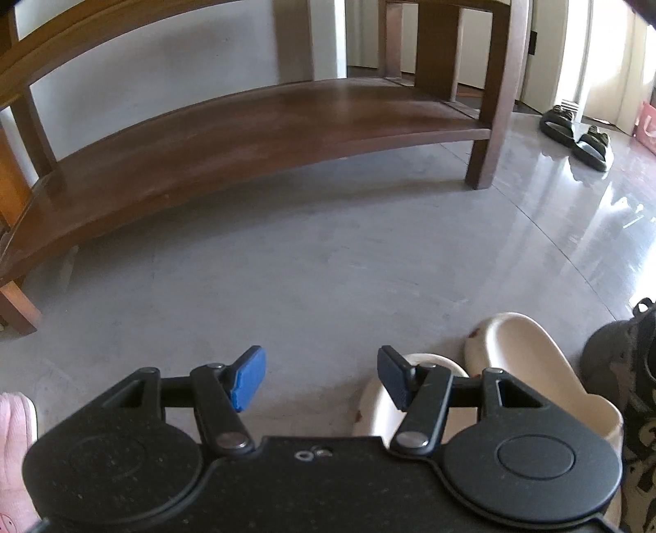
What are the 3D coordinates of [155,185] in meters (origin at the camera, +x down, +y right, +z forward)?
(-0.088, -0.155, 0.238)

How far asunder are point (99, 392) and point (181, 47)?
54.1 centimetres

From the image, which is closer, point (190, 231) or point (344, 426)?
point (344, 426)

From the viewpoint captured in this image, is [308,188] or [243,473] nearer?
[243,473]

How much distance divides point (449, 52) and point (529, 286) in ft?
1.118

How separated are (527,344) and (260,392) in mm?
211

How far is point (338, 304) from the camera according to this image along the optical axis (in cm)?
26.7

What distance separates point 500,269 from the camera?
286 millimetres

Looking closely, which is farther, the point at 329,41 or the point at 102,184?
the point at 329,41

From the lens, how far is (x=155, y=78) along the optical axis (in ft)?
1.304

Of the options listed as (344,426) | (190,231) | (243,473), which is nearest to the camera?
(243,473)

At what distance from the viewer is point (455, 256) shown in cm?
30.1

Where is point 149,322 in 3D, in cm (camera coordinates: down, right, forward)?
(3.9, -16.9, 25.8)

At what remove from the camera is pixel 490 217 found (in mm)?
344

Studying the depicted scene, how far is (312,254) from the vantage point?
307 mm

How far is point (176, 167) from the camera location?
25.7cm

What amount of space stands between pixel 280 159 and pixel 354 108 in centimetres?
15.3

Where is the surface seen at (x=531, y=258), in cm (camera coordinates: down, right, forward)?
(-2.7, 23.7, 29.6)

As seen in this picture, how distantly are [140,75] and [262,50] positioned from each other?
0.759ft

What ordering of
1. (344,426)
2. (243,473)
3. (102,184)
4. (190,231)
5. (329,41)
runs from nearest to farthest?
(243,473) < (344,426) < (102,184) < (190,231) < (329,41)

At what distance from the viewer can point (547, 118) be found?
1.921 ft

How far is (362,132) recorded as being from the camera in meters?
0.285

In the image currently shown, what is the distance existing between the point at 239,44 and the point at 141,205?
0.404m
